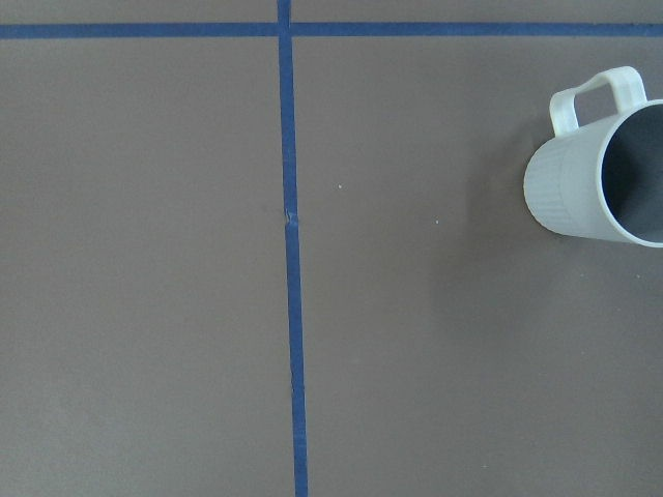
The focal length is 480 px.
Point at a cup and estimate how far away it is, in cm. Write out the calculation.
Location: (593, 185)
Edges: (593, 78), (593, 237)
Size in the image = 237 - 78 = 159 px
Physical size ≈ 10.0 cm
Depth = focal length × physical size / size in the image = 480 × 10.0 / 159 = 30.2 cm
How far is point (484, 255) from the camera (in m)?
0.369
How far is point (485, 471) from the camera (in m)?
0.381
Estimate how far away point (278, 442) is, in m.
0.367
